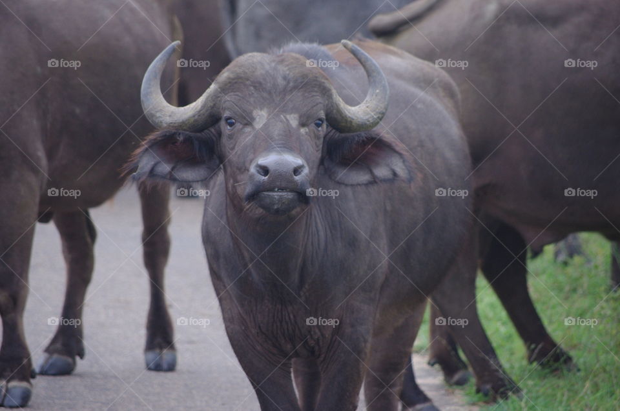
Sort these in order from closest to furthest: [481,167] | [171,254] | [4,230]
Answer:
[4,230] → [481,167] → [171,254]

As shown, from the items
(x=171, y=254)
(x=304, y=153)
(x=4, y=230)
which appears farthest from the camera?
(x=171, y=254)

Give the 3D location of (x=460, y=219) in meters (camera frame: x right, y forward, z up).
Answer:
(0.93, 11.56, -0.08)

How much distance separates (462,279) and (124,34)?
9.81 ft

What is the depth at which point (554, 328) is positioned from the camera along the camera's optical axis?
50.6 feet

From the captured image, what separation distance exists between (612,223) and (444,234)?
2034 mm

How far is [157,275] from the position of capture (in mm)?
14437

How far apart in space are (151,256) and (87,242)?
61 centimetres

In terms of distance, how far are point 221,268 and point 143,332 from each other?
658cm

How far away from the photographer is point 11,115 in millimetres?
11297

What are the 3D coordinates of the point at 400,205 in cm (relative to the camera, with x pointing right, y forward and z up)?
(50, 1043, 0)

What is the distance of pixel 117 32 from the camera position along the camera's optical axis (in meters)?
13.3

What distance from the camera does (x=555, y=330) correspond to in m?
15.3

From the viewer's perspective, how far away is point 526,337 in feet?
45.5

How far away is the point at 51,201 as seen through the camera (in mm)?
12664

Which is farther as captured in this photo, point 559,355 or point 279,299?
point 559,355

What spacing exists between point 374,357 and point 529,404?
1.13 metres

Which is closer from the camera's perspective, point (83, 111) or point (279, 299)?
point (279, 299)

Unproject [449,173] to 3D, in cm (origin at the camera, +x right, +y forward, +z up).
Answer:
(86, 1143, 20)

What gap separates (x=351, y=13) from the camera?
77.0ft

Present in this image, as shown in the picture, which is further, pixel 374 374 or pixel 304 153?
pixel 374 374

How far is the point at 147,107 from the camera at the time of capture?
935 centimetres

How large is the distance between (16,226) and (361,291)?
8.38ft
